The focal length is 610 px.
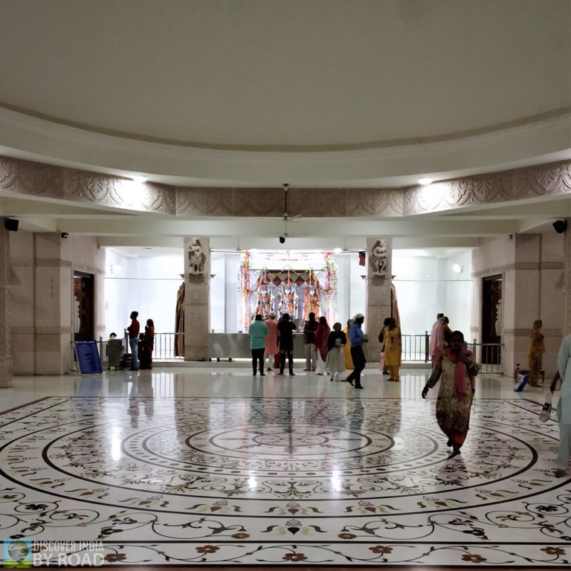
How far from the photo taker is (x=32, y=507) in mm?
4203

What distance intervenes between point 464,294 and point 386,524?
1562 centimetres

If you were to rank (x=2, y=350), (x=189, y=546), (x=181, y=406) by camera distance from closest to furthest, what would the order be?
1. (x=189, y=546)
2. (x=181, y=406)
3. (x=2, y=350)

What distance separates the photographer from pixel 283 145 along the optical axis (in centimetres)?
891

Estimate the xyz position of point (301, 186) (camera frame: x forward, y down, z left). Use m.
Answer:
(9.98, -1.61, -0.26)

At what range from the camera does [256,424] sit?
23.6ft

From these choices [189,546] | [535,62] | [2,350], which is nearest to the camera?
[189,546]

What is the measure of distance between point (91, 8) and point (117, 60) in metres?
1.06

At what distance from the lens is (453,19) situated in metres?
5.04

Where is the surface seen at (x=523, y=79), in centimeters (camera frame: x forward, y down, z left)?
(630, -212, -245)

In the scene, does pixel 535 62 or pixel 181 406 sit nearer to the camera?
pixel 535 62

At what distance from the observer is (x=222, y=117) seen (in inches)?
301

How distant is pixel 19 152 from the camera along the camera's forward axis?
25.5ft

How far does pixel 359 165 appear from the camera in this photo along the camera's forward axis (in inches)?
361

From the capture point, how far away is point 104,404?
8672 mm

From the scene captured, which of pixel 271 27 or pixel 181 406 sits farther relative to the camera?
pixel 181 406

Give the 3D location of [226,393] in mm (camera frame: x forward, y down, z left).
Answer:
(9969, 1764, 964)

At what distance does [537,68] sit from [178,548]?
5.42 m

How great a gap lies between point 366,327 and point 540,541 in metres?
11.4

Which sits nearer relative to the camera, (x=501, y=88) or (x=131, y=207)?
(x=501, y=88)

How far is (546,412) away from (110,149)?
6520 mm

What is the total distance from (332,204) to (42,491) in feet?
22.4

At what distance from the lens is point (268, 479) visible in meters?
4.91
